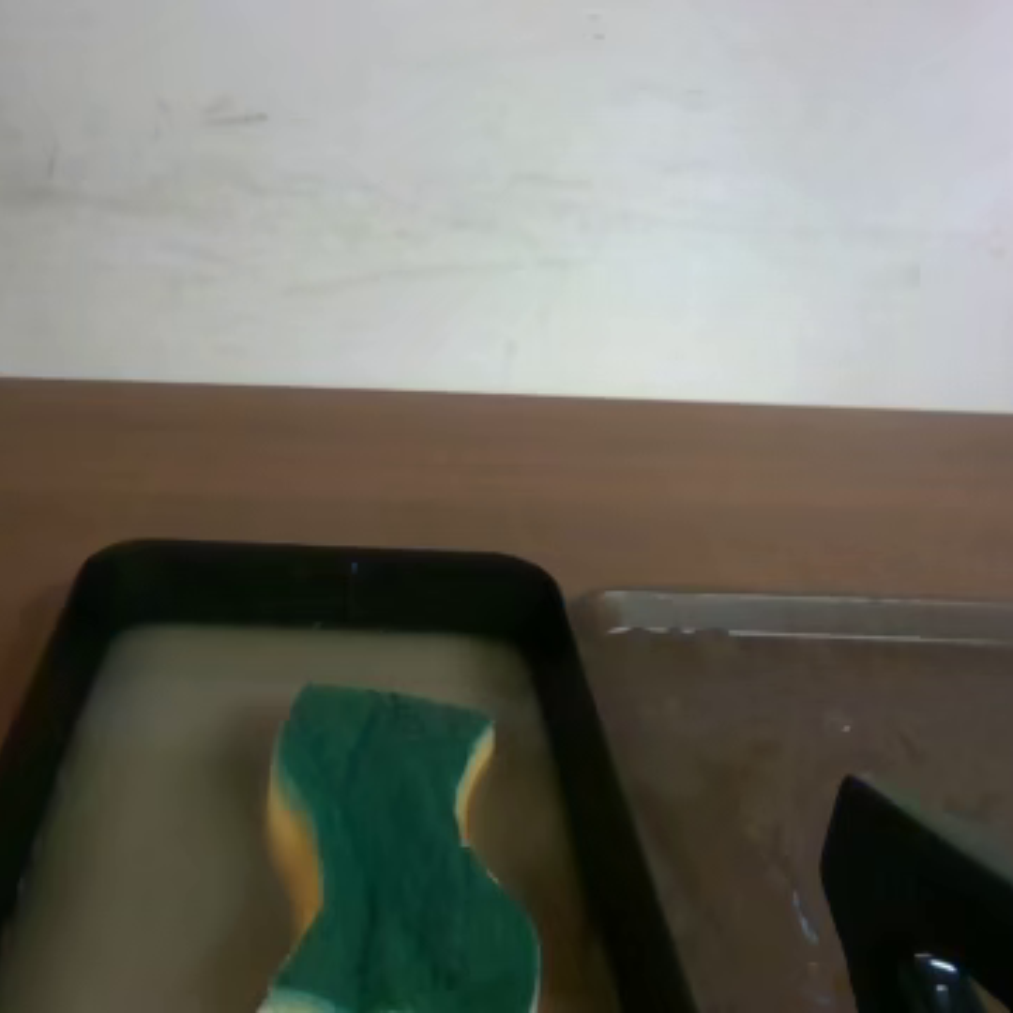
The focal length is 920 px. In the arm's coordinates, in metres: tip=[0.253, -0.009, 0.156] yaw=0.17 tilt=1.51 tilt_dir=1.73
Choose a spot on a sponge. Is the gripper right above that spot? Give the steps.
Sponge: at (415, 944)
Where the gripper would land: below the image
Gap right in the image: about 0.019 m
Gap up in the image: about 0.080 m
Image right, in the arm's axes = (cos(yaw), sin(yaw)) = (cos(0.17), sin(0.17)) = (0.986, 0.169)
Image up, in the arm's axes = (-sin(yaw), cos(yaw)) = (-0.169, 0.986)
Move = gap right * image right + gap up * image up = 0.019 * (0.986, 0.169) + 0.080 * (-0.169, 0.986) = (0.005, 0.082) m
Target = tip + move = (0.253, -0.009) + (0.005, 0.082) = (0.258, 0.073) m
Distance to move = sqrt(0.005^2 + 0.082^2) = 0.082 m
Lined up (within 0.02 m)? 0.082 >= 0.02, so no
